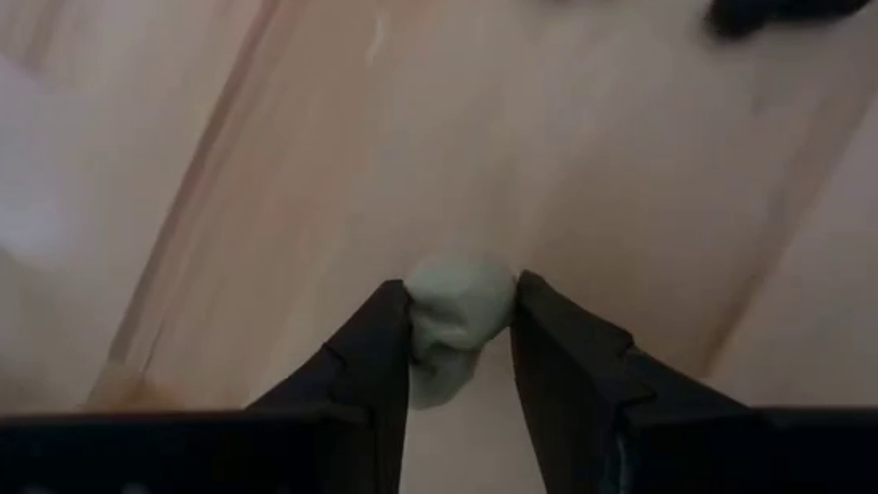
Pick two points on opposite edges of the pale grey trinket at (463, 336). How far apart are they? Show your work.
Actual size ≈ 2.6 cm
Edge pixels: (459, 252), (466, 384)
Apparent size = sqrt((466 - 459)^2 + (384 - 252)^2) = 132 px
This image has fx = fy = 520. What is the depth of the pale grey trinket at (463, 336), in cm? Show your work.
Depth = focal length * actual size / apparent size = 520 * 2.6 / 132 = 10.2 cm
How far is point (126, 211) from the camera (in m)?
0.151
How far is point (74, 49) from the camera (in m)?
0.155
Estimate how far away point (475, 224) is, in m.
0.126
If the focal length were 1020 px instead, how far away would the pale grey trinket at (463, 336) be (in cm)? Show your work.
Depth = focal length * actual size / apparent size = 1020 * 2.6 / 132 = 20.1 cm
